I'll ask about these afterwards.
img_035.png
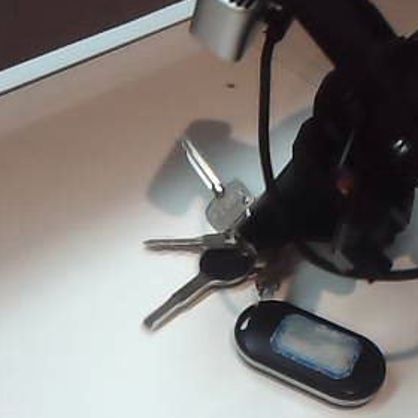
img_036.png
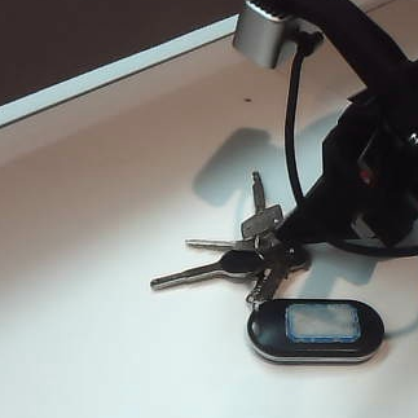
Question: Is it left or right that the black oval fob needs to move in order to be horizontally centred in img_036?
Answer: left

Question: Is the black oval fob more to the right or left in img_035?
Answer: right

